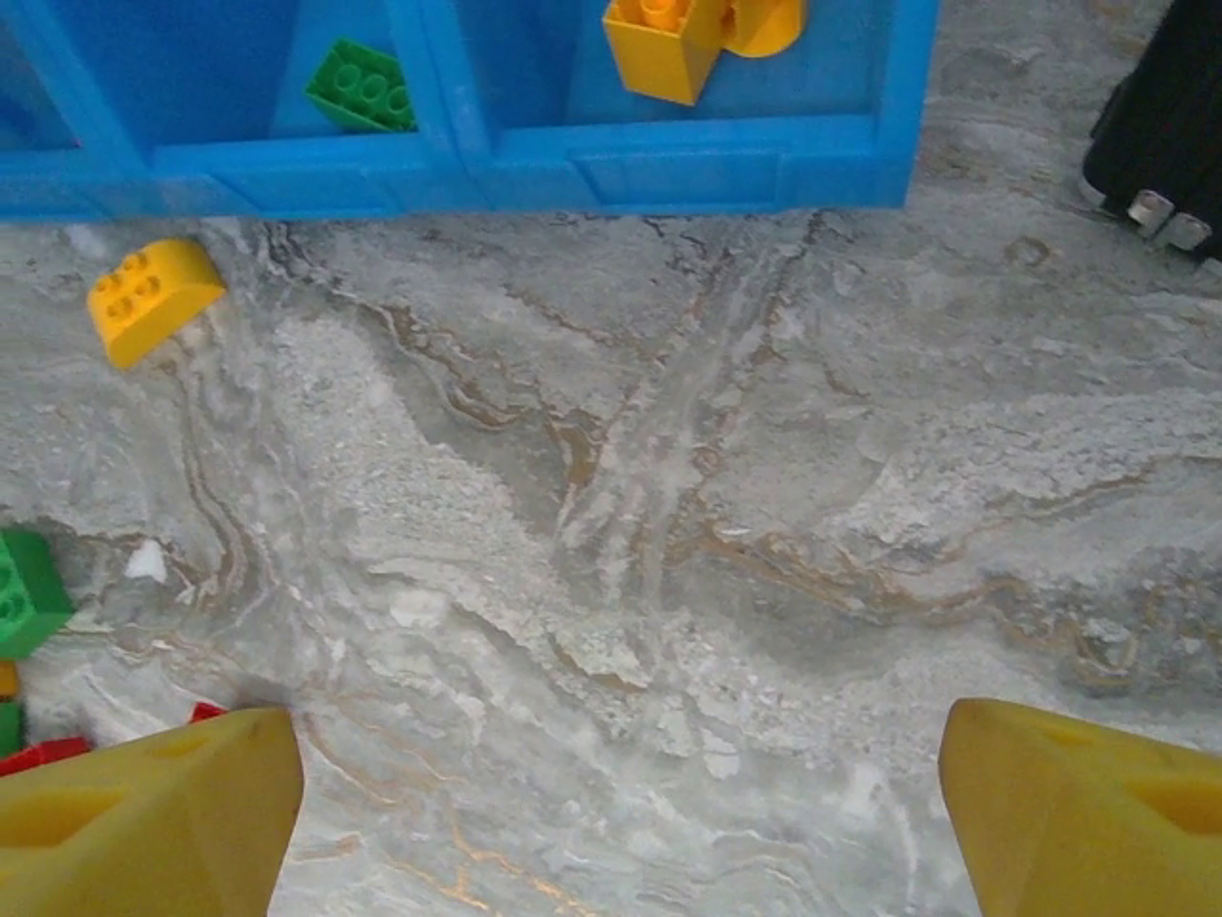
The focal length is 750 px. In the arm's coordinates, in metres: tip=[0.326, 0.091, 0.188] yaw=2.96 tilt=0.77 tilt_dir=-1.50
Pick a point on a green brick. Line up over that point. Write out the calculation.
Green brick: pixel (35, 606)
Spot straight below the gripper: (743, 705)
Error right in the image ≈ -0.289 m
Error up in the image ≈ 0.042 m
Image right, in the arm's axes = (cos(yaw), sin(yaw)) = (cos(2.96), sin(2.96)) = (-0.984, 0.181)
Image up, in the arm's axes = (-sin(yaw), cos(yaw)) = (-0.181, -0.984)
Move = error right * image right + error up * image up = -0.289 * (-0.984, 0.181) + 0.042 * (-0.181, -0.984) = (0.277, -0.094) m
Goal = tip + move = (0.326, 0.091) + (0.277, -0.094) = (0.603, -0.003) m
Distance to move = sqrt(0.277^2 + (-0.094)^2) = 0.293 m
Already lined up (within 0.02 m)? 0.293 >= 0.02, so no
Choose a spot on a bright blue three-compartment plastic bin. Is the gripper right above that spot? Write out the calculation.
Bright blue three-compartment plastic bin: pixel (142, 106)
Spot straight below the gripper: (743, 705)
Error right in the image ≈ -0.213 m
Error up in the image ≈ 0.230 m
Image right, in the arm's axes = (cos(yaw), sin(yaw)) = (cos(2.96), sin(2.96)) = (-0.984, 0.181)
Image up, in the arm's axes = (-sin(yaw), cos(yaw)) = (-0.181, -0.984)
Move = error right * image right + error up * image up = -0.213 * (-0.984, 0.181) + 0.230 * (-0.181, -0.984) = (0.168, -0.265) m
Goal = tip + move = (0.326, 0.091) + (0.168, -0.265) = (0.494, -0.174) m
Distance to move = sqrt(0.168^2 + (-0.265)^2) = 0.314 m
Lined up (within 0.02 m)? 0.314 >= 0.02, so no
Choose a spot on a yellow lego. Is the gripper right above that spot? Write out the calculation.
Yellow lego: pixel (163, 285)
Spot straight below the gripper: (743, 705)
Error right in the image ≈ -0.243 m
Error up in the image ≈ 0.183 m
Image right, in the arm's axes = (cos(yaw), sin(yaw)) = (cos(2.96), sin(2.96)) = (-0.984, 0.181)
Image up, in the arm's axes = (-sin(yaw), cos(yaw)) = (-0.181, -0.984)
Move = error right * image right + error up * image up = -0.243 * (-0.984, 0.181) + 0.183 * (-0.181, -0.984) = (0.206, -0.224) m
Goal = tip + move = (0.326, 0.091) + (0.206, -0.224) = (0.532, -0.133) m
Distance to move = sqrt(0.206^2 + (-0.224)^2) = 0.304 m
Lined up (within 0.02 m)? 0.304 >= 0.02, so no
